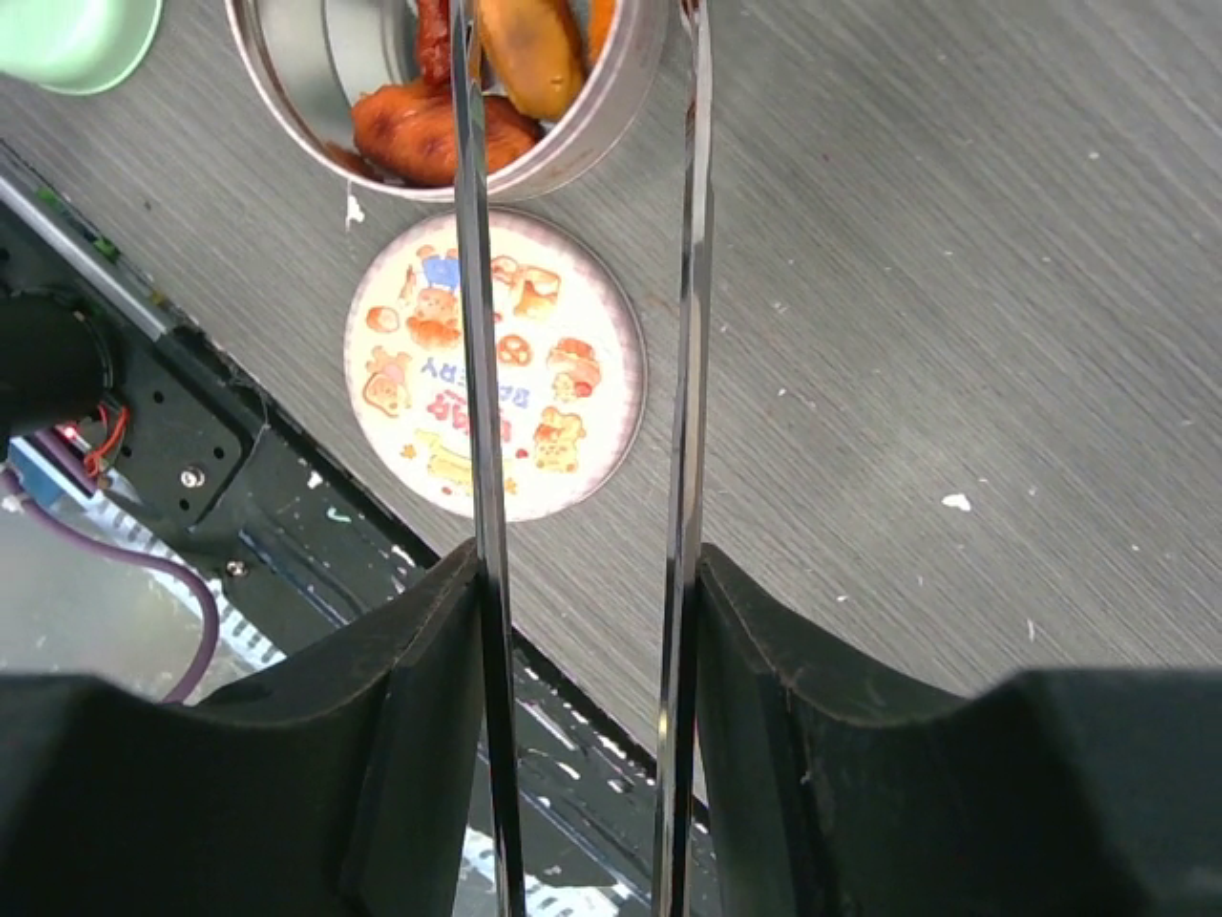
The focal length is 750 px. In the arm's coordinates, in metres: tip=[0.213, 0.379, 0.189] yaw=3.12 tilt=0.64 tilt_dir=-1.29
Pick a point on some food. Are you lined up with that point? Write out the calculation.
Food: pixel (527, 37)
Where the gripper would land, going straight down: (689, 403)
Offset right in the picture ~ -0.054 m
Offset up in the picture ~ 0.132 m
Picture right, in the arm's axes = (cos(yaw), sin(yaw)) = (cos(3.12), sin(3.12)) = (-1.000, 0.022)
Picture up, in the arm's axes = (-sin(yaw), cos(yaw)) = (-0.022, -1.000)
Move = offset right * picture right + offset up * picture up = -0.054 * (-1.000, 0.022) + 0.132 * (-0.022, -1.000) = (0.051, -0.133) m
Target = tip + move = (0.213, 0.379) + (0.051, -0.133) = (0.264, 0.246) m
Distance to move = sqrt(0.051**2 + (-0.133)**2) = 0.142 m
Lined up (within 0.02 m)? 0.142 >= 0.02, so no
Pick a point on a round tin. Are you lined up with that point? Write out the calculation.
Round tin: pixel (569, 348)
Where the gripper would land, going straight down: (689, 403)
Offset right in the picture ~ -0.047 m
Offset up in the picture ~ 0.023 m
Picture right, in the arm's axes = (cos(yaw), sin(yaw)) = (cos(3.12), sin(3.12)) = (-1.000, 0.022)
Picture up, in the arm's axes = (-sin(yaw), cos(yaw)) = (-0.022, -1.000)
Move = offset right * picture right + offset up * picture up = -0.047 * (-1.000, 0.022) + 0.023 * (-0.022, -1.000) = (0.046, -0.024) m
Target = tip + move = (0.213, 0.379) + (0.046, -0.024) = (0.259, 0.355) m
Distance to move = sqrt(0.046**2 + (-0.024)**2) = 0.052 m
Lined up (within 0.02 m)? 0.052 >= 0.02, so no
